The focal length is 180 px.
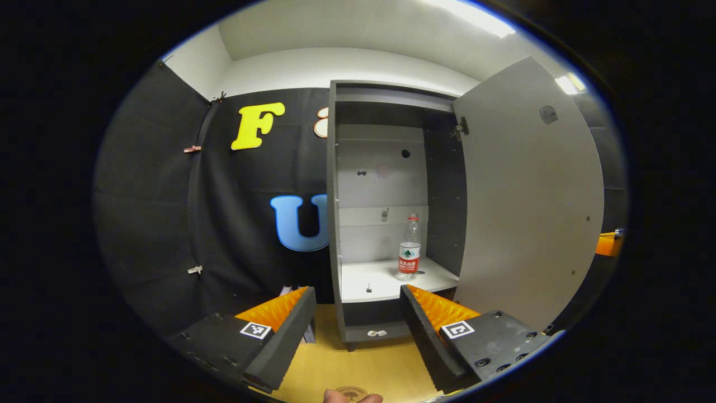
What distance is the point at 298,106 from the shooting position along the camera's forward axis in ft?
2.644

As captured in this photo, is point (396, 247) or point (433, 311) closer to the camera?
point (433, 311)

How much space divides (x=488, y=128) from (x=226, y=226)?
3.598 ft

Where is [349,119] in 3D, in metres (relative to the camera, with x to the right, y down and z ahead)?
(-0.023, -0.346, 0.584)

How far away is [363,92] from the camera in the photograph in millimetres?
399

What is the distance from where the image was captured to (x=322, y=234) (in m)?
0.806

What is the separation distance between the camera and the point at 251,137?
29.51 inches

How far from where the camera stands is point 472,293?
0.341m

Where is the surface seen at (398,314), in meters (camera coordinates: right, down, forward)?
(0.155, 0.460, 0.526)

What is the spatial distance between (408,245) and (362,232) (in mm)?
218

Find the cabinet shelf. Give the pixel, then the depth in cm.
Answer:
(370, 279), 50.3 cm

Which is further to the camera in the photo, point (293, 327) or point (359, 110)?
point (359, 110)

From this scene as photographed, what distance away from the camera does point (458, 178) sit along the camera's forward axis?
0.467m

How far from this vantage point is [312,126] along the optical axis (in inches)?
32.25

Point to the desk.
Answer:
(358,369)

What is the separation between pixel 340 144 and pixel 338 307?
2.063 ft

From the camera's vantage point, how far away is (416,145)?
698 millimetres

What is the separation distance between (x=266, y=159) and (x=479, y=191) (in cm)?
86.8

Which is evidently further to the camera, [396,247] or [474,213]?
[396,247]
